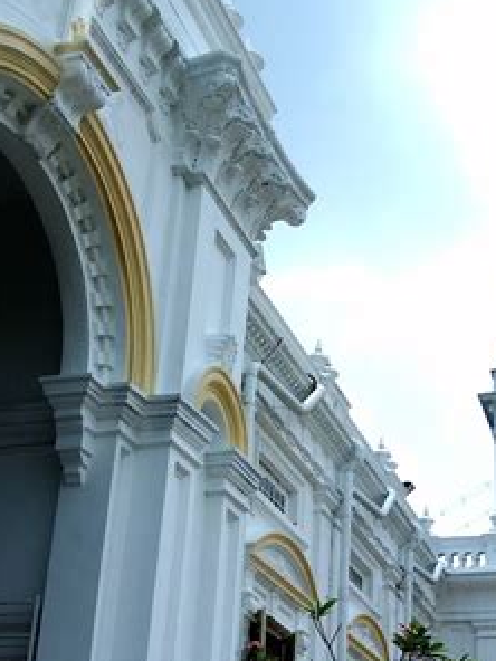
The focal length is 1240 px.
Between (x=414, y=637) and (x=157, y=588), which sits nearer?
(x=157, y=588)

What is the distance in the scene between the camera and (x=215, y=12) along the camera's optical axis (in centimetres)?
960

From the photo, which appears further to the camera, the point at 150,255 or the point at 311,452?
the point at 311,452

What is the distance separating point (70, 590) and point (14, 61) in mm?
3111

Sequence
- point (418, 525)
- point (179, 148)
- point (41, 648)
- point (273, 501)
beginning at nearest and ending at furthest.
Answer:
1. point (41, 648)
2. point (179, 148)
3. point (273, 501)
4. point (418, 525)

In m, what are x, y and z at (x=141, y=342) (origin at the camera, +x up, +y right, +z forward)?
(-0.08, -0.69, 8.23)

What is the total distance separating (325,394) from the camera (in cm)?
1466

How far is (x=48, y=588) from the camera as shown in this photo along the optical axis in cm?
762

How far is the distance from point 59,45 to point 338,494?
9.34 metres

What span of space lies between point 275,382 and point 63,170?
5.79m

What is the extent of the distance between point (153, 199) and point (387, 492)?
987 cm

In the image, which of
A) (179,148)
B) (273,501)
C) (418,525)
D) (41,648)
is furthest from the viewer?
(418,525)

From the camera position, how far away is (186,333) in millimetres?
8551

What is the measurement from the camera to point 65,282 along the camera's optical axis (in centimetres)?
804

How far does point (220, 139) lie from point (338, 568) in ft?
25.5

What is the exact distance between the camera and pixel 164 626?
7726 millimetres

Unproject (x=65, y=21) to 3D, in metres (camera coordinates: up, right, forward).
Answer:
(1.86, -1.09, 7.67)

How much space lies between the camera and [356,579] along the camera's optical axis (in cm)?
1694

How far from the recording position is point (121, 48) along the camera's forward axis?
8389 mm

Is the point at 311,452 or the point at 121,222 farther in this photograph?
the point at 311,452

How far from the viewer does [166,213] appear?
884 cm

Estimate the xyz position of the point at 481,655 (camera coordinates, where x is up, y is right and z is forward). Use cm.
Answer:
(-559, 401, 2082)

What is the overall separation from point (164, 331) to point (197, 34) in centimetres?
241
